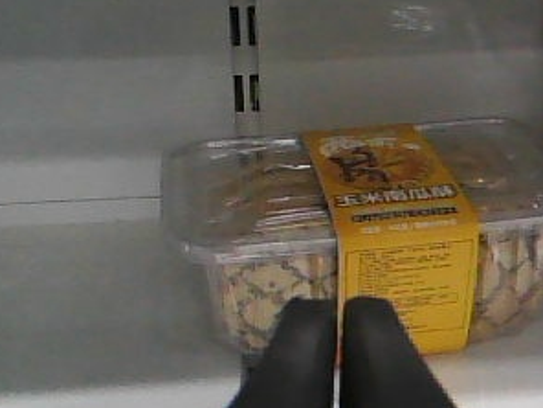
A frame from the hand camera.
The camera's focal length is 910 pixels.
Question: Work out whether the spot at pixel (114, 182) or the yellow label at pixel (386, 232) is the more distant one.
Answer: the spot at pixel (114, 182)

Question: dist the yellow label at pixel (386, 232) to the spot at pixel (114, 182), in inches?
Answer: 11.0 inches

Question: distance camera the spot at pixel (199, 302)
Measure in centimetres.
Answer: 57.0 centimetres

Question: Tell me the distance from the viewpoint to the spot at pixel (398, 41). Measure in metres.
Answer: 0.632 metres

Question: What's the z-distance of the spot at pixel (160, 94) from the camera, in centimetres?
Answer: 64.7 centimetres

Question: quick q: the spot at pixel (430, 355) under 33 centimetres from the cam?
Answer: no

